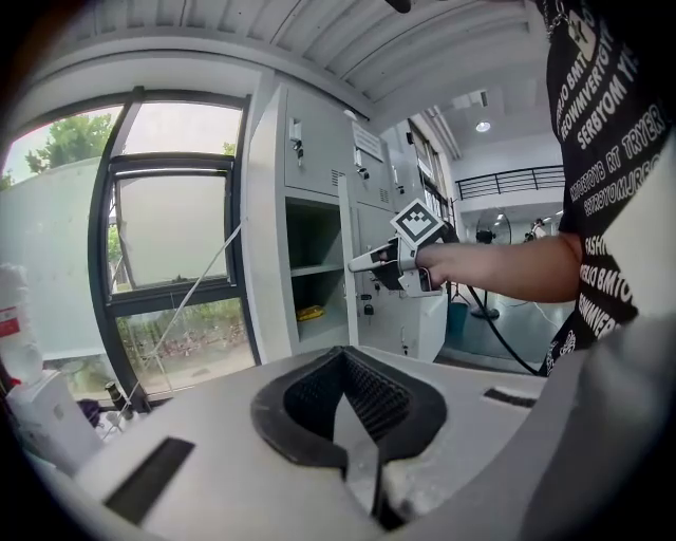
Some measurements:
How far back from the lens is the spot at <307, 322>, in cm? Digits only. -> 58.9
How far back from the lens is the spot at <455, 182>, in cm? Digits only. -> 541.7
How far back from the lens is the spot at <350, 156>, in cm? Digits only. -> 57.8
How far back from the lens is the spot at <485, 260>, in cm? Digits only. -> 18.9
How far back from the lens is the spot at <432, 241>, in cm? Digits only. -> 25.1
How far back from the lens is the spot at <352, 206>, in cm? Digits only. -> 58.4
